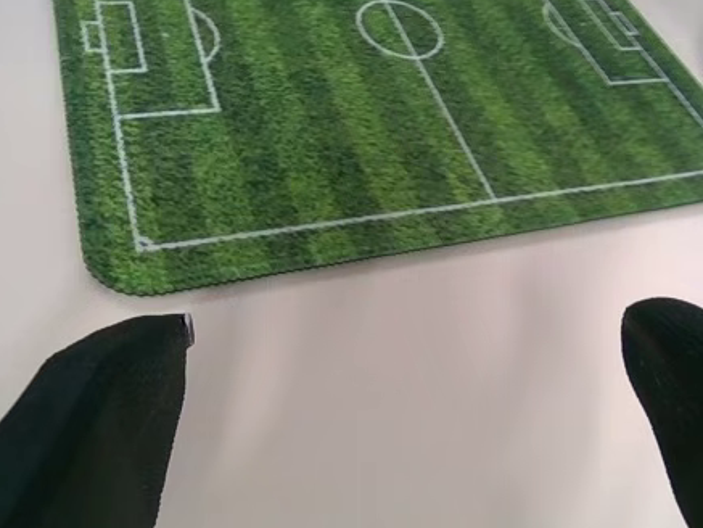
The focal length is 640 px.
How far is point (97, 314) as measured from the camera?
5.95 inches

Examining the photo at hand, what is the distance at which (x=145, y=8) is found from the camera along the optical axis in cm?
22.1

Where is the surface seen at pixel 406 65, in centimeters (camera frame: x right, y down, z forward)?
(2.0, -7.1, 22.9)

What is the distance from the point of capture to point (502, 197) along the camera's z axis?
196 millimetres

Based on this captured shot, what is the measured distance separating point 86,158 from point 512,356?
0.126 metres

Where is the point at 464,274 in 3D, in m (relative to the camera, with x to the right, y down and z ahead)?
(0.031, 0.003, 0.175)

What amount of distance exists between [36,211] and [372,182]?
0.297 feet

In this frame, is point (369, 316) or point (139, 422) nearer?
point (139, 422)

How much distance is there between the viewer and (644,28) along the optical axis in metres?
0.275

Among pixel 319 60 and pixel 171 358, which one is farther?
pixel 319 60

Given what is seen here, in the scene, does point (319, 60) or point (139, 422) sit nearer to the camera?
point (139, 422)

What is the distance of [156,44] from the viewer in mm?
211

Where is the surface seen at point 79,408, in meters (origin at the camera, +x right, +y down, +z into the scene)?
(-0.029, 0.016, 0.070)

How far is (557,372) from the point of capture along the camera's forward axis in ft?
0.525

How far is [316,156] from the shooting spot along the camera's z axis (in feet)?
0.632

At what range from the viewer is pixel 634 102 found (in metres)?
0.240

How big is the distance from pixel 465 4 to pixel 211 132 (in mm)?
132

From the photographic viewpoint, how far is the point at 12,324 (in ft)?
0.481

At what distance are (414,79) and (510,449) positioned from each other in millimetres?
135

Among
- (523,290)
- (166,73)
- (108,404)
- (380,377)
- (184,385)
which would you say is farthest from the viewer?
(166,73)

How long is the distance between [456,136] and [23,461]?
17.3 cm

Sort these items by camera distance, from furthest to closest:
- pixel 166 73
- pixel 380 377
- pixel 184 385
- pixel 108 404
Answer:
pixel 166 73 → pixel 380 377 → pixel 184 385 → pixel 108 404

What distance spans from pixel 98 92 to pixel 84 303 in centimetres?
7.4
